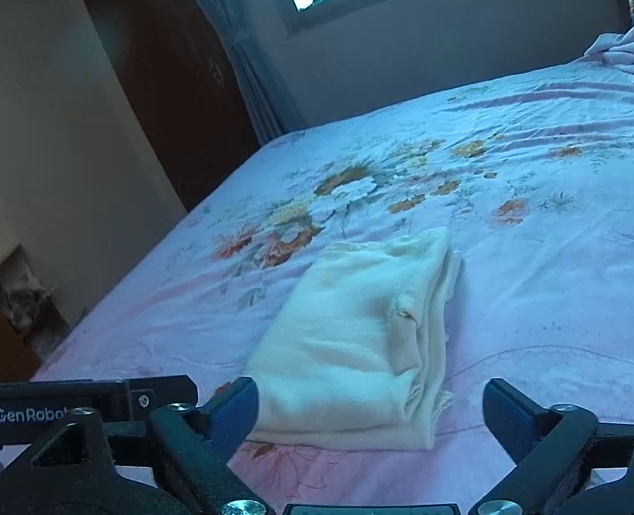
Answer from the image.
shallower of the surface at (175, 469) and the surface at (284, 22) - the surface at (175, 469)
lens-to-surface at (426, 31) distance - 180.5cm
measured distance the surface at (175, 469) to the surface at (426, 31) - 211.7cm
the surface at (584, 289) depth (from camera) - 34.2cm
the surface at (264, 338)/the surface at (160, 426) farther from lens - the surface at (264, 338)
